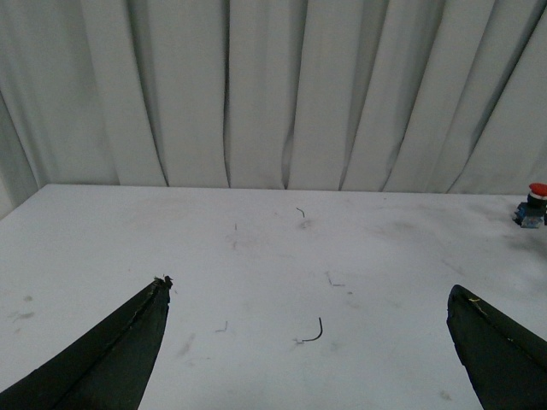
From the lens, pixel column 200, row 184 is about 685 mm away.
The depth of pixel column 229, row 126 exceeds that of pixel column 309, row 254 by 80 mm.
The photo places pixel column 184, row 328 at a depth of 397 mm.
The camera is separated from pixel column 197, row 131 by 606 mm.
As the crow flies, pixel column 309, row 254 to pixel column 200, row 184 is 283 mm.
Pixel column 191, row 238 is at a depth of 549 mm.
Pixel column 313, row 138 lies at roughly 622 mm from the camera.
